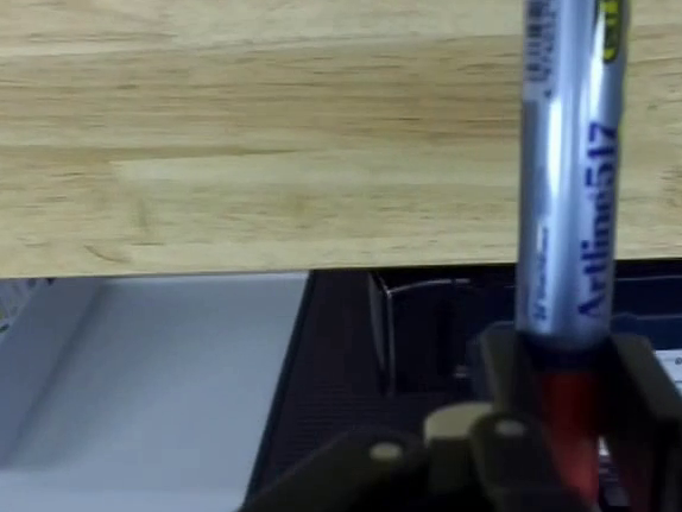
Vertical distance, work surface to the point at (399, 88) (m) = 0.000
